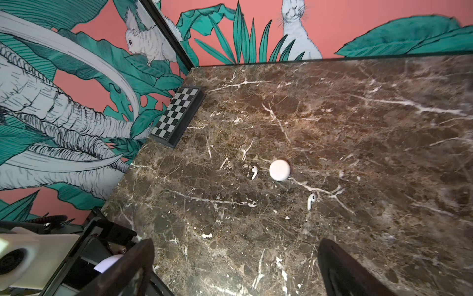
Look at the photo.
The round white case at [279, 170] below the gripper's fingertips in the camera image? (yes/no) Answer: No.
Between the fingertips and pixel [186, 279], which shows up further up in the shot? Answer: In the shot, the fingertips appear further up.
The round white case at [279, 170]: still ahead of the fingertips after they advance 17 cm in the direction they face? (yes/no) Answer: Yes.
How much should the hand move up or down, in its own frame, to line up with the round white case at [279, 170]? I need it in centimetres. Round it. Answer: It's 12 cm down in the gripper's frame.
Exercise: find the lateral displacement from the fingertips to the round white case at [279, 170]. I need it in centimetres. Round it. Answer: Estimate: 11 cm to the right.
